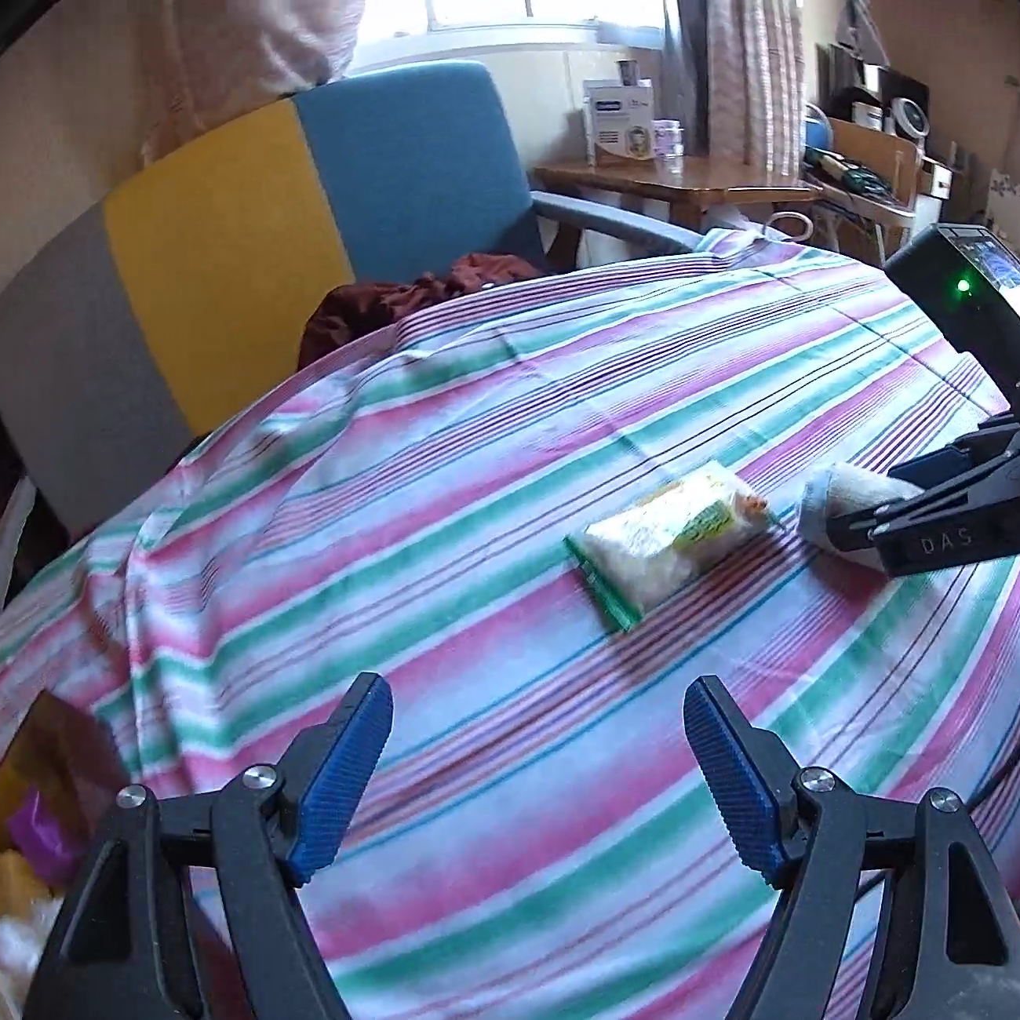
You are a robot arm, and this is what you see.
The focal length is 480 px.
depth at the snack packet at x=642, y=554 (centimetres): 21
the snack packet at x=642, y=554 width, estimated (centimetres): 4
